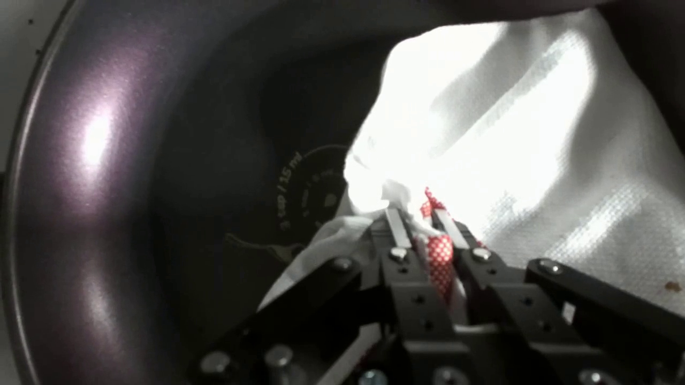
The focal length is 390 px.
[INFO] closest to lens, the spot at (455, 318) or the spot at (69, 322): the spot at (455, 318)
[INFO] spatial distance the spot at (69, 322) to the spot at (557, 305): 23.7 cm
[INFO] the spot at (41, 116) → the spot at (100, 148) length: 3.1 cm
[INFO] sensor-to-spot at (334, 283) distance: 11.2 cm
[INFO] closest between the spot at (557, 305) and the spot at (100, 148): the spot at (557, 305)
[INFO] the spot at (41, 116) distance to camera: 21.3 cm
[INFO] the spot at (626, 307) depth: 10.2 cm
